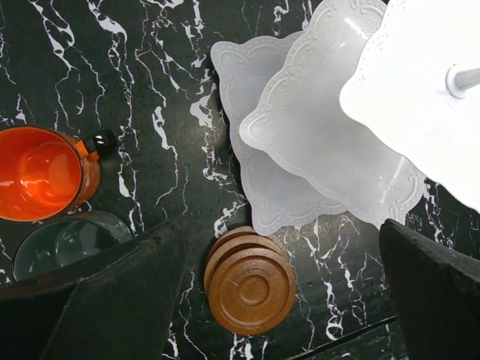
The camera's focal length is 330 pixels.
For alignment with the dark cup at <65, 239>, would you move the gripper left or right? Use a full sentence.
The lateral correction needed for the dark cup at <65, 239> is to the left.

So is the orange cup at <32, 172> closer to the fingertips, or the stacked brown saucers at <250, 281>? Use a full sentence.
Checking the orange cup at <32, 172> against the stacked brown saucers at <250, 281>, the one nearer my gripper is the stacked brown saucers.

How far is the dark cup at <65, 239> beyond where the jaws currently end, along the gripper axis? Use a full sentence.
The axial distance from the jaws to the dark cup at <65, 239> is 3.9 inches.

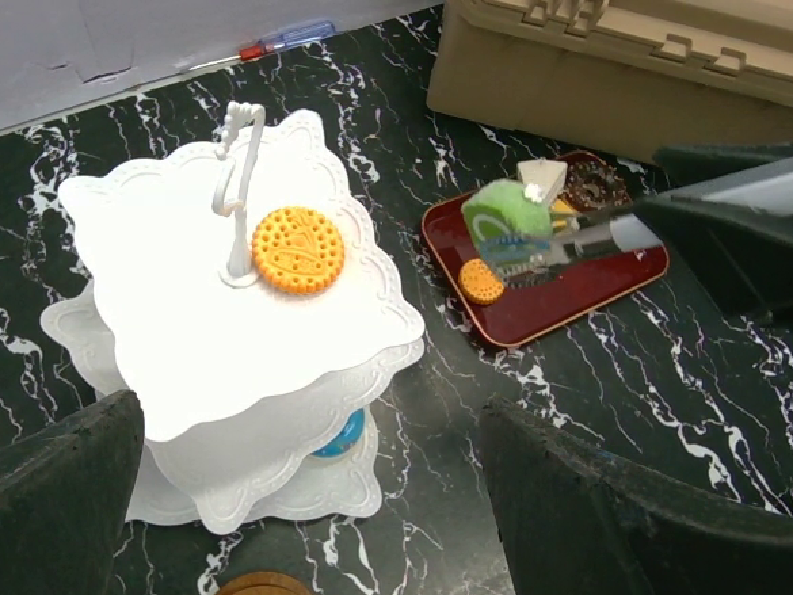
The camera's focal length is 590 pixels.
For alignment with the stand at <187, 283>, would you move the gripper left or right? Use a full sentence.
The lateral correction needed for the stand is to the left.

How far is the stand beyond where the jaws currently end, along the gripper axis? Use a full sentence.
The axial distance from the jaws to the stand is 4.9 inches.

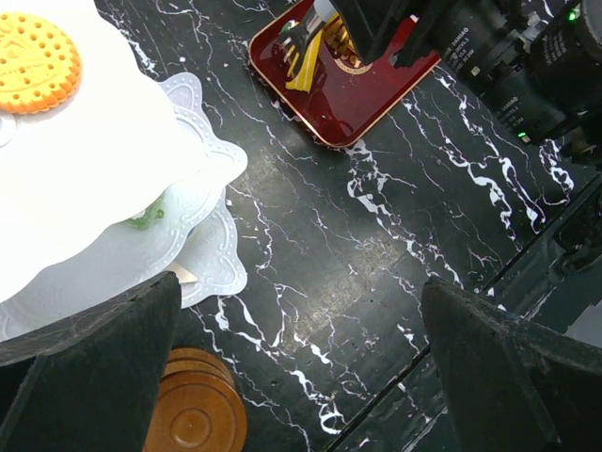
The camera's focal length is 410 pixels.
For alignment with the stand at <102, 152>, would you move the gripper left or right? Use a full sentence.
The lateral correction needed for the stand at <102, 152> is to the left.

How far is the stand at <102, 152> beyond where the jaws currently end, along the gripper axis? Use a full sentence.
The axial distance from the jaws to the stand at <102, 152> is 2.7 inches.

